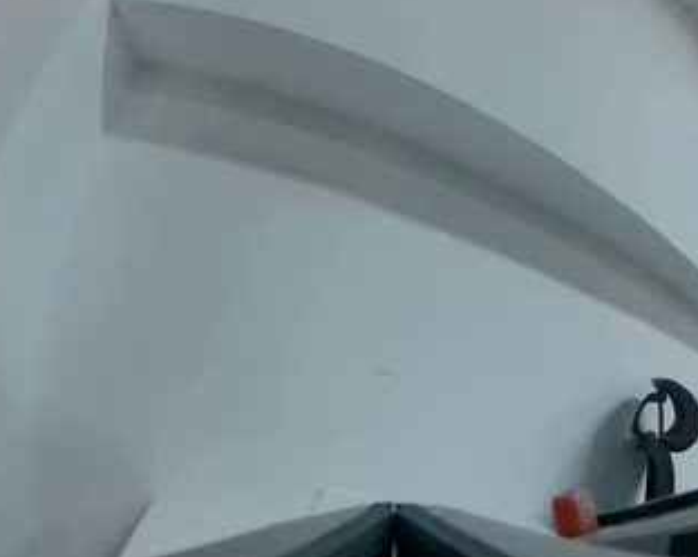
Prompt: hey which is further back, the meat at x=573, y=513 or the spot at pixel x=193, y=262
Response: spot at pixel x=193, y=262

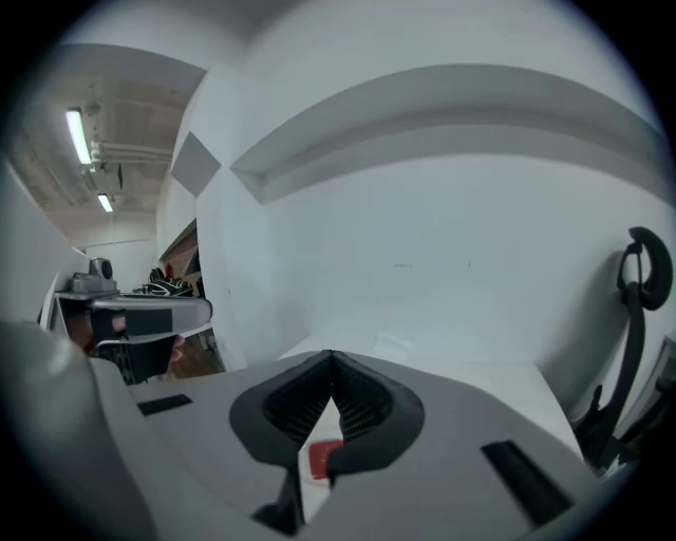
Prompt: hey which is further back, the spot at pixel x=232, y=282 or the spot at pixel x=378, y=141
Response: spot at pixel x=232, y=282

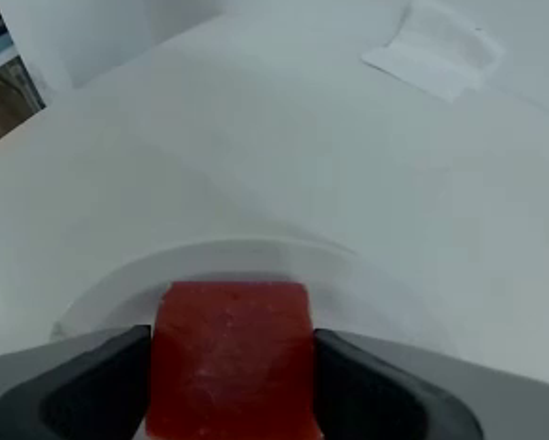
Prompt: hey which is further back, the meat at x=232, y=355 or the spot at pixel x=172, y=14
Response: spot at pixel x=172, y=14

